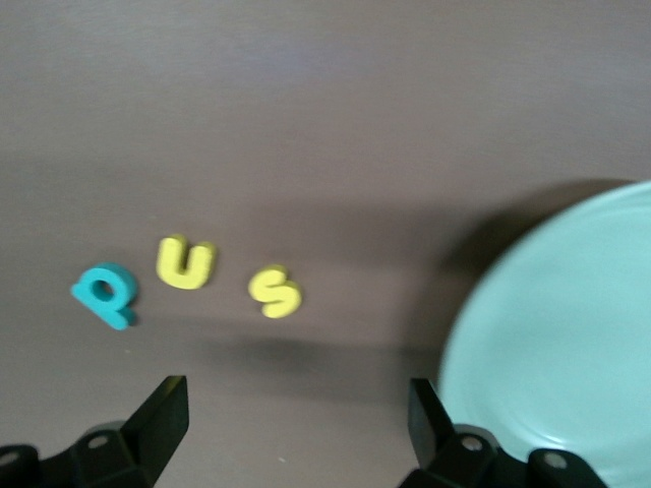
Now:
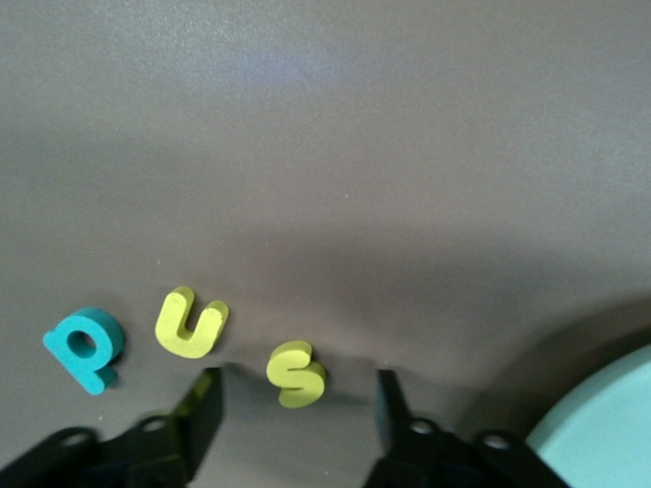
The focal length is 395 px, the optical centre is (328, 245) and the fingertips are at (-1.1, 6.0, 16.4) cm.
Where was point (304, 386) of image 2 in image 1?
[284, 299]
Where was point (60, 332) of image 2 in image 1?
[84, 283]
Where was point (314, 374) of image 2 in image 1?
[291, 289]
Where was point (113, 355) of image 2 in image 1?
[129, 296]
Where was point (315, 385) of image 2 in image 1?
[293, 298]
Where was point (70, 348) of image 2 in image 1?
[94, 294]
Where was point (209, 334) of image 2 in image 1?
[203, 268]
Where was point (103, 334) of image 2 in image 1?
[118, 280]
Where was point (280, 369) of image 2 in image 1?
[260, 287]
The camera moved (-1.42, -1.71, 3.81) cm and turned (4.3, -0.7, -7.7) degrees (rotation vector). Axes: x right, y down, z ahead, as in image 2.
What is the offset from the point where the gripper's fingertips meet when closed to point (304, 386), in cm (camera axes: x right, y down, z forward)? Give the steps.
In image 1: (284, 299)
Lens distortion: small
With the camera's turn undone = (284, 299) rotated by (-4.3, 0.7, 7.7) degrees = (279, 323)
Disparity in y = 323 − 386 = -63 px
Pixels from centre = 323 − 245 = 78 px
Depth = (focal length × move down − pixels from centre × move ahead) ÷ disparity = (395 × (-1.71) − 78 × 3.81) ÷ (-63) = (-675.45 − 297.18) ÷ (-63) = -972.63 ÷ (-63) = 15.4 cm
Right of the camera = (x − centre x) × depth ÷ focal length = (304 − 328) × 15.4 ÷ 395 = -0.9 cm
Down from the camera = (y − centre y) × depth ÷ focal length = (386 − 245) × 15.4 ÷ 395 = 5.5 cm
From the fingertips = (right, down, depth) − fingertips = (-0.9, 5.5, 15.4) − (-1.1, 6.0, 16.4) = (0.2, -0.5, -1.0) cm
Is that point where the fingertips would close? yes
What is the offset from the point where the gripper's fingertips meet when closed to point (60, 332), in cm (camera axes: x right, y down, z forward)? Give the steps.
In image 1: (84, 283)
Lens distortion: small
With the camera's turn undone = (84, 283) rotated by (-4.3, 0.7, 7.7) degrees = (84, 280)
Disparity in y = 280 − 332 = -52 px
Pixels from centre = 280 − 245 = 35 px
Depth = (focal length × move down − pixels from centre × move ahead) ÷ disparity = (395 × (-1.71) − 35 × 3.81) ÷ (-52) = (-675.45 − 133.35) ÷ (-52) = -808.8 ÷ (-52) = 15.6 cm
Right of the camera = (x − centre x) × depth ÷ focal length = (60 − 328) × 15.6 ÷ 395 = -10.6 cm
Down from the camera = (y − centre y) × depth ÷ focal length = (332 − 245) × 15.6 ÷ 395 = 3.4 cm
From the fingertips = (right, down, depth) − fingertips = (-10.6, 3.4, 15.6) − (-1.1, 6.0, 16.4) = (-9.5, -2.6, -0.8) cm
Is that point where the fingertips would close? no
